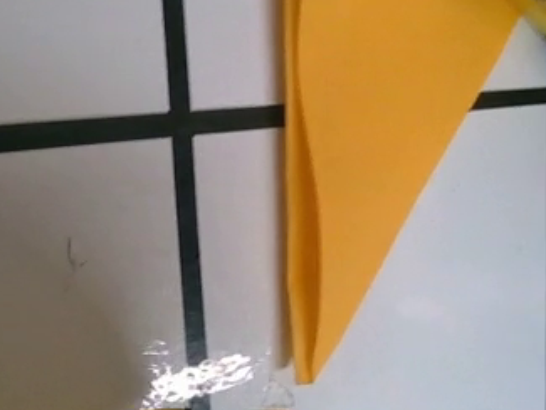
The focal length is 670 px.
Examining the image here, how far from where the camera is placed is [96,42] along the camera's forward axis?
0.307 feet

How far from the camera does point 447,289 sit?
0.477ft

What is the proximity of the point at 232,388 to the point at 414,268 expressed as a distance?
47mm

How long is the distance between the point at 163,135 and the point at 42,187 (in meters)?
0.020

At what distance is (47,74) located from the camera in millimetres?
90

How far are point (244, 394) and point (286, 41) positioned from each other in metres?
0.061

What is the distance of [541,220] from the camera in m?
0.163

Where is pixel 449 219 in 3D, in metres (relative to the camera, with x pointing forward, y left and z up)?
(0.143, -0.037, -0.003)

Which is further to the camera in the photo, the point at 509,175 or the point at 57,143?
the point at 509,175

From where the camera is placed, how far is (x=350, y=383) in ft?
0.430

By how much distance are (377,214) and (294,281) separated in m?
0.022

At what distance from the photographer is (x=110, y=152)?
9.7 cm

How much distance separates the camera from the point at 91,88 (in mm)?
94

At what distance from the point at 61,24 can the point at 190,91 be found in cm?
2.3

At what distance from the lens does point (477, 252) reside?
0.150 meters

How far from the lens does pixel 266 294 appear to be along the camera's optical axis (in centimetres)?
11.6

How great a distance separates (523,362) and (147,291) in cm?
10.3

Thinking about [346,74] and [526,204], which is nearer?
[346,74]

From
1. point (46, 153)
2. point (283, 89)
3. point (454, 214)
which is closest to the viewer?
point (46, 153)

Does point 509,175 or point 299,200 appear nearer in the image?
point 299,200

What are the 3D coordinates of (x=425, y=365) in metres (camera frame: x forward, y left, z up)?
(0.144, -0.032, -0.034)

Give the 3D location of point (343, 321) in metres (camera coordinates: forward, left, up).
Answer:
(0.126, -0.013, -0.022)

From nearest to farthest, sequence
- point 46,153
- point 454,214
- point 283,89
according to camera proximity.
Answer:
1. point 46,153
2. point 283,89
3. point 454,214
